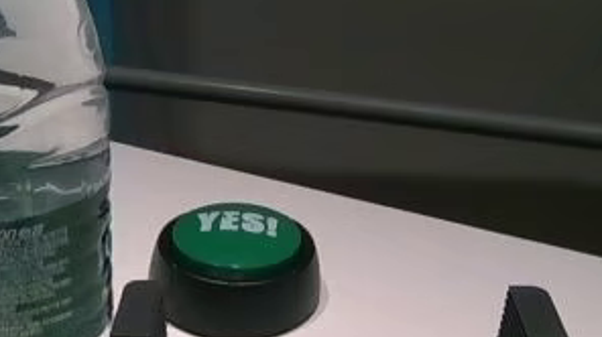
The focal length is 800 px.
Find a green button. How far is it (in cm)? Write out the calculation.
Position in the image: (238, 240)
Edges: (173, 241), (299, 241)
Size in pixels = 299 − 173 = 126 px
Real size ≈ 6.2 cm
Depth = focal length × real size / size in pixels = 800 × 6.2 / 126 = 39.4 cm
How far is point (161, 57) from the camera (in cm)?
99.5
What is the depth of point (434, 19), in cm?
87.1
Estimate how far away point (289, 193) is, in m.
0.521
